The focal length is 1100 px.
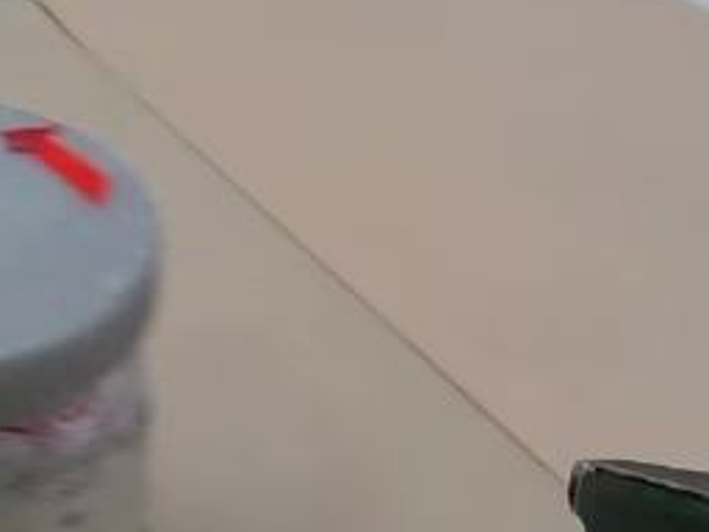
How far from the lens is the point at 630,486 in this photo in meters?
0.097

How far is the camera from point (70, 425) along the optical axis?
109 mm

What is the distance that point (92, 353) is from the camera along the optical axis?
10.6cm

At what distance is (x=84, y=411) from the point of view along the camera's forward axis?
0.360 ft

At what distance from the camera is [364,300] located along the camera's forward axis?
0.451 meters

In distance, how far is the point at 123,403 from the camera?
4.57 inches

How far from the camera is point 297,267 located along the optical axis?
0.465 m

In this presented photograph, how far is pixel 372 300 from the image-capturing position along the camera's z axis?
45.2 cm
